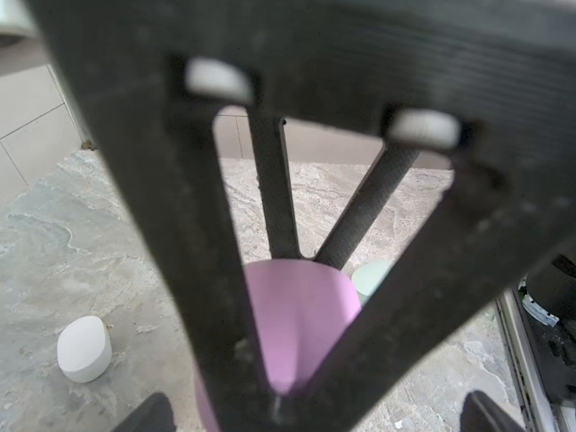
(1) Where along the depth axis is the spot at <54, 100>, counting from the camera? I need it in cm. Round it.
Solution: 68 cm
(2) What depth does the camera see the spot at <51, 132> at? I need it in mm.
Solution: 685 mm
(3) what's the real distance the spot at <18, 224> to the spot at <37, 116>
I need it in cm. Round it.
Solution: 21 cm
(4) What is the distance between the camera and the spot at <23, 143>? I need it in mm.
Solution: 638 mm
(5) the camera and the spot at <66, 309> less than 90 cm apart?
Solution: yep
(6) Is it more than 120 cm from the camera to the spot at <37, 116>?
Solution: nope
